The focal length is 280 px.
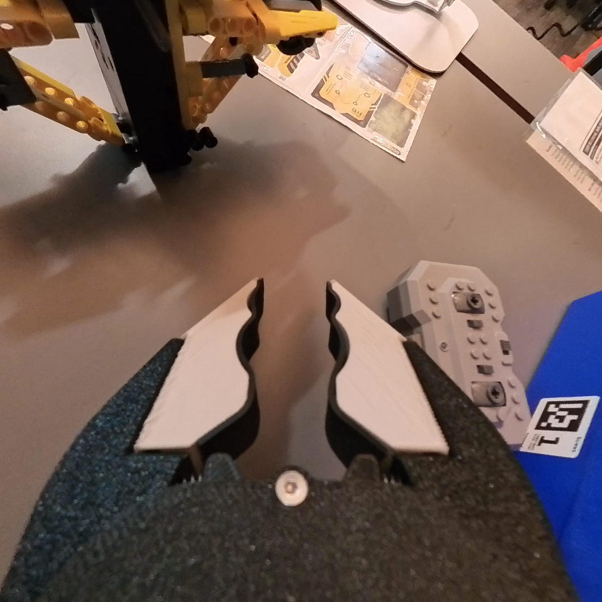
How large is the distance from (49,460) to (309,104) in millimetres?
274

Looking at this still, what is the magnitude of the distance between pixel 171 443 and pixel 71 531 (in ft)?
0.07

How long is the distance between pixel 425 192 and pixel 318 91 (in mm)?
120

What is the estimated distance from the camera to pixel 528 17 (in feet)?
7.56

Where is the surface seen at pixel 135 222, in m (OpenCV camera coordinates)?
(-0.093, -0.044, 0.158)

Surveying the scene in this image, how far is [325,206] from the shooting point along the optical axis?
0.20m

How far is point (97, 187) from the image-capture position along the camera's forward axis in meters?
0.16

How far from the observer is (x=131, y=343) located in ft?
0.45

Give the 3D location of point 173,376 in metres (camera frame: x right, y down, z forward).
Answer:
(-0.036, 0.022, 0.079)

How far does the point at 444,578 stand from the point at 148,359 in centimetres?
13.7

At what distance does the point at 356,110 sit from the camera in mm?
241

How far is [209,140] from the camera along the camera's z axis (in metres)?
0.16

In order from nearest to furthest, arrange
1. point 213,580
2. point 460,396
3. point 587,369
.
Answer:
point 213,580, point 460,396, point 587,369

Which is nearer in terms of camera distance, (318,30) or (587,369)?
(318,30)

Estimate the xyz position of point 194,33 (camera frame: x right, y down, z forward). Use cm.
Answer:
(-4.5, -11.2, 12.1)

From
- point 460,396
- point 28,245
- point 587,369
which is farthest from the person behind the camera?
point 587,369

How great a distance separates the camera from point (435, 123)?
10.45 inches

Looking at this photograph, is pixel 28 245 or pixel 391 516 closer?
pixel 391 516

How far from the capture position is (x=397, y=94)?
264mm

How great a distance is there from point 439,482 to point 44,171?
8.71 inches

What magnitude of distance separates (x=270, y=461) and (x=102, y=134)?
0.19 m

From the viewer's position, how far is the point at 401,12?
30.6 centimetres

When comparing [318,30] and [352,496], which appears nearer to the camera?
[352,496]
